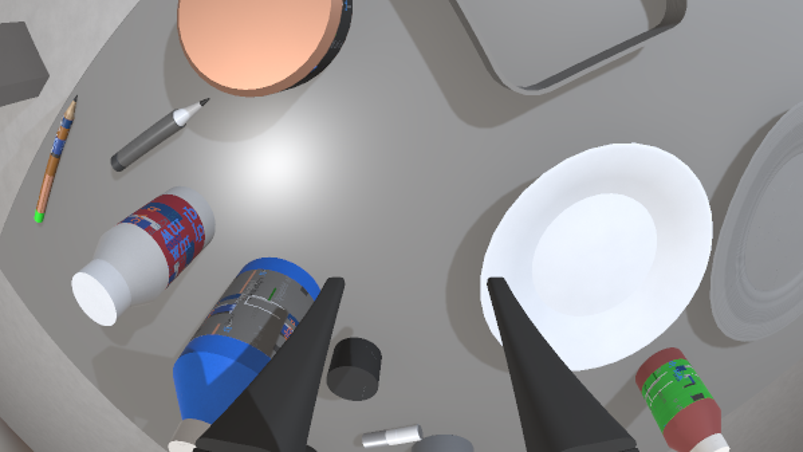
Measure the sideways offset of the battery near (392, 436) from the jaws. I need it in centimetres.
1.8 cm left
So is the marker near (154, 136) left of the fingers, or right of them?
Left
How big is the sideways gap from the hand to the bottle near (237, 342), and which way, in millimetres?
82 mm left
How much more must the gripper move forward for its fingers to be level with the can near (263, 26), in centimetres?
5.1 cm
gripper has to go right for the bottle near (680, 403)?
Yes
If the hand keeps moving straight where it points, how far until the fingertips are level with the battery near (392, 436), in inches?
2.9 in
